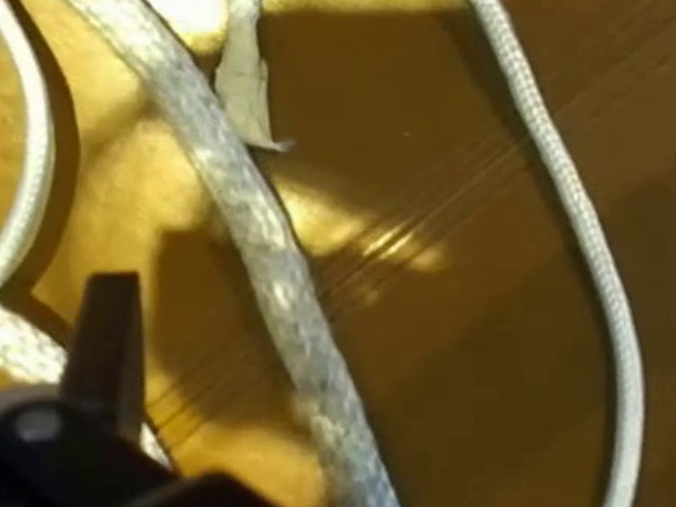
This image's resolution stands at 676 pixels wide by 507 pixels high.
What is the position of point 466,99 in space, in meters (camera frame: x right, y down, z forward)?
(0.032, -0.039, 0.283)

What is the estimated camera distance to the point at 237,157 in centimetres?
27.7

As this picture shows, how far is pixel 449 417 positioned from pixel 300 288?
0.05 m

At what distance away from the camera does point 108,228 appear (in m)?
0.29

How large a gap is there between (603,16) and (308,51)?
73 mm

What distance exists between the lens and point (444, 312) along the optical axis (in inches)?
11.22

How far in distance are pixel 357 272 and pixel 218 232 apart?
0.120 ft

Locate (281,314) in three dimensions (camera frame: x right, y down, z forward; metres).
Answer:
(-0.014, 0.015, 0.279)

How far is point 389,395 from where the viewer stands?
0.29 meters

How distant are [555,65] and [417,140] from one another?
38 millimetres

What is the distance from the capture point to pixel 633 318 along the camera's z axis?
11.12 inches

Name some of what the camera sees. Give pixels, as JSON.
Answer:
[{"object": "rope", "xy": [260, 215]}]

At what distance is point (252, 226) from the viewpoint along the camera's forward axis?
0.907 ft

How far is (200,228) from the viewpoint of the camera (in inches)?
11.31

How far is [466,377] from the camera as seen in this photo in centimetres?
28.5
